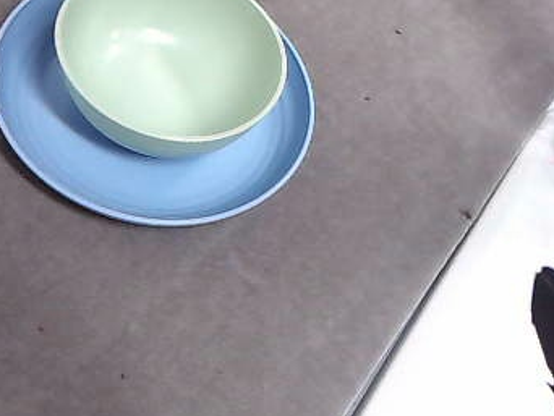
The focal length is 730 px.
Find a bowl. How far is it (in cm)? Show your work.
Location: (174, 59)
Edge pixels: (59, 59), (285, 59)
Size in pixels = 285 - 59 = 226 px
Real size ≈ 13.8 cm
Depth = focal length × real size / size in pixels = 730 × 13.8 / 226 = 44.6 cm
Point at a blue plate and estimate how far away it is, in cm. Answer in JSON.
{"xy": [127, 186], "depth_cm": 42.7}
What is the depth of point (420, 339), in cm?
43.5
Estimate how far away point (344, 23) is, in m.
0.574
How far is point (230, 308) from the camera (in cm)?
41.0
